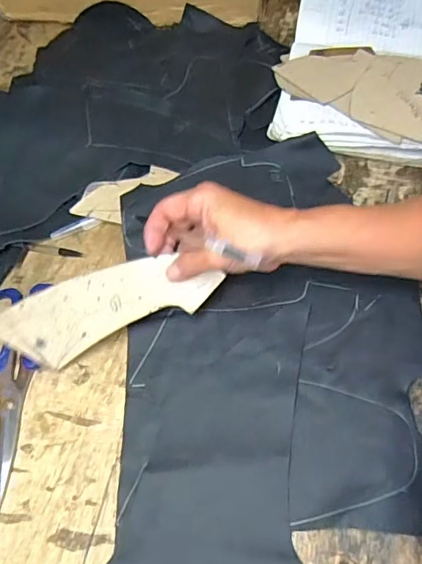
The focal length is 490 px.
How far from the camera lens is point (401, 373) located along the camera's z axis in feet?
1.286

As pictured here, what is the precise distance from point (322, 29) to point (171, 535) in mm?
527

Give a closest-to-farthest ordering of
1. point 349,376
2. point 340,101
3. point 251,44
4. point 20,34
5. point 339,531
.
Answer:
1. point 339,531
2. point 349,376
3. point 340,101
4. point 251,44
5. point 20,34

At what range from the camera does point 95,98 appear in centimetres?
56.8

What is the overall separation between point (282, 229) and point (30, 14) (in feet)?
1.706

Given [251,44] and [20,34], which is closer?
[251,44]

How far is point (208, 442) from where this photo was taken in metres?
0.387

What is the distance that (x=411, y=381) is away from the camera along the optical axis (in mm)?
387

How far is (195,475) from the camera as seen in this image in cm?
37.8

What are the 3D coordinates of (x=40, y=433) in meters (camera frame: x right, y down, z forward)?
(-0.136, 0.122, 0.416)

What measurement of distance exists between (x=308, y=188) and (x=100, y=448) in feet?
1.010

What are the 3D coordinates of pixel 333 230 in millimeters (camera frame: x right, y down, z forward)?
(95, -40, 359)

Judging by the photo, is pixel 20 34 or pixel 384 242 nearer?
pixel 384 242

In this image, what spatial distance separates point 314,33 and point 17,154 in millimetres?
360

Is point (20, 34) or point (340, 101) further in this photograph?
point (20, 34)

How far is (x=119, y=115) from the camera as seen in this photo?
55.5 centimetres

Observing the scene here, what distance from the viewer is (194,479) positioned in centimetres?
37.7

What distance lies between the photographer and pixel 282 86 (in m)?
0.520

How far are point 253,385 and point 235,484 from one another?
7.6cm

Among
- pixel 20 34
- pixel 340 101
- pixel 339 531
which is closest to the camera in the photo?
pixel 339 531

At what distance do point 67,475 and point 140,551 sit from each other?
0.082 m

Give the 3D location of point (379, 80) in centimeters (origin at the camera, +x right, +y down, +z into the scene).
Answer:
(18.1, -21.4, 49.3)

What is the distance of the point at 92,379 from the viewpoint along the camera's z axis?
16.94 inches
